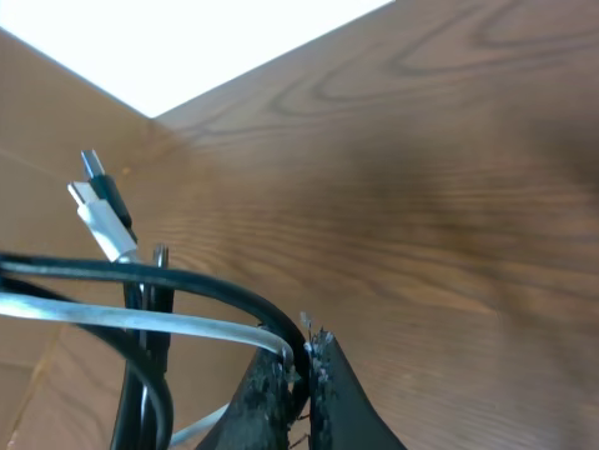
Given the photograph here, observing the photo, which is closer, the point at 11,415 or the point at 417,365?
the point at 417,365

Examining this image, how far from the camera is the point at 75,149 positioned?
868 millimetres

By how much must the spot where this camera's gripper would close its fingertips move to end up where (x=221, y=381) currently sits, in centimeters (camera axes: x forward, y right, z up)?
(32.4, -7.9, -12.8)

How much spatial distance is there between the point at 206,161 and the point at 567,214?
20.48 inches

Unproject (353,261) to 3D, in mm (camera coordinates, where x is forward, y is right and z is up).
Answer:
(361, 48, -33)

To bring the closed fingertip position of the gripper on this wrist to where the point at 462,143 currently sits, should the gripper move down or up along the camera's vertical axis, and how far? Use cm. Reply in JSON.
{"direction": "up", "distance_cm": 10.1}

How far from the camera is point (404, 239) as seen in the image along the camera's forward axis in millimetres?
332

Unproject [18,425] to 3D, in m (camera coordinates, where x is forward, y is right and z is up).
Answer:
(0.782, -0.555, -0.395)

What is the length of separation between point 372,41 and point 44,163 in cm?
71.8

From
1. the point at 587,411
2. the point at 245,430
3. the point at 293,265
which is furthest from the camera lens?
the point at 293,265

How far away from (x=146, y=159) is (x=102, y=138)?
0.425 feet

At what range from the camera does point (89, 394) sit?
61.9 cm

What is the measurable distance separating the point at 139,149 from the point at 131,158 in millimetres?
30

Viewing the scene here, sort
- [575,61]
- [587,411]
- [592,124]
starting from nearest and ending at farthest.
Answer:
[587,411] < [592,124] < [575,61]

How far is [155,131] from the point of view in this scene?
2.985 ft

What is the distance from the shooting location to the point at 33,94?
813mm

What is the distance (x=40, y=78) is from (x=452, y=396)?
0.943m

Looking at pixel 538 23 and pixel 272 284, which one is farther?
pixel 272 284

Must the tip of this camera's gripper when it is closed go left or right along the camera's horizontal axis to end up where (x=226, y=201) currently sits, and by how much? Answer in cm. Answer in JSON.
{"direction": "left", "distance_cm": 9.9}

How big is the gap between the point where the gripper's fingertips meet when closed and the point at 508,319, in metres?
0.210

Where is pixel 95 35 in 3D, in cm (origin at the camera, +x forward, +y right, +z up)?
(72.2, -37.1, 34.4)

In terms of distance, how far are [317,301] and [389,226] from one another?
0.095 meters

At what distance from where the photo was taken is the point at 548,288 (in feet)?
0.810

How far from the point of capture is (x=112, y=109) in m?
0.918

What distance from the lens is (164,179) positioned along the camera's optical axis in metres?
0.757

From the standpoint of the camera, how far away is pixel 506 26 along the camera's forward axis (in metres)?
0.347

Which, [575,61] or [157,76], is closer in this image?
[575,61]
